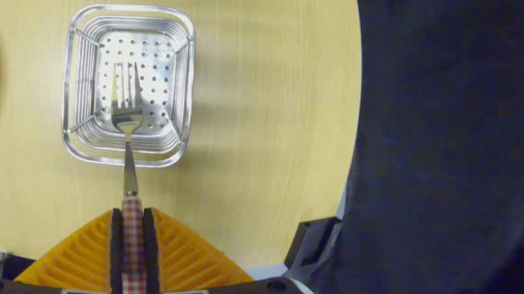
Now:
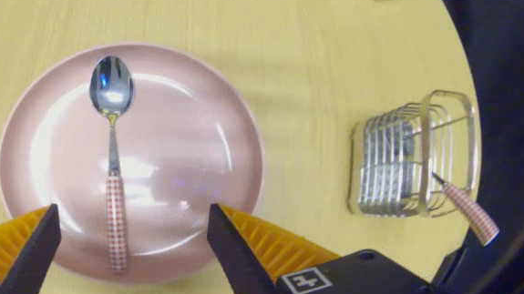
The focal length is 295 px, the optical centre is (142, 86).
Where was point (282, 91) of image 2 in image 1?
[29, 6]
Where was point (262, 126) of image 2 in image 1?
[7, 38]
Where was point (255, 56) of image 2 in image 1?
out of view
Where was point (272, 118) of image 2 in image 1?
[16, 31]
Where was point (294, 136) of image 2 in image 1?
[34, 46]
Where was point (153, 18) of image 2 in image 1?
out of view
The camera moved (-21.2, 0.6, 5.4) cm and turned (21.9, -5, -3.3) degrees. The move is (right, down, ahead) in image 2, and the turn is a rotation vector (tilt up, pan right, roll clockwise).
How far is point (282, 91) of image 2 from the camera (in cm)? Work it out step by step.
In image 1: (29, 6)
Lens distortion: too large to triangulate
Depth ~ 24.1 cm
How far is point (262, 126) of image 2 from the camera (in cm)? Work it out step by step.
In image 1: (7, 38)
Lens distortion: too large to triangulate
Depth ~ 23.0 cm
